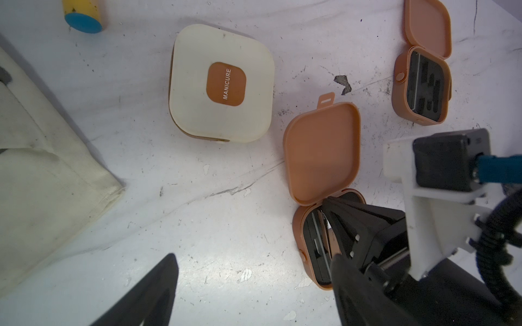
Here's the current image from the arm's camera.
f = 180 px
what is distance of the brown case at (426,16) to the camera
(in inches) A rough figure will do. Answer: Its depth is about 13 inches.
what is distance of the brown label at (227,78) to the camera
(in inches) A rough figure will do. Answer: Its depth is about 8 inches.
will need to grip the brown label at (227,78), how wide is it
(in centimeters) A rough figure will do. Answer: Best guess: 4 centimeters.
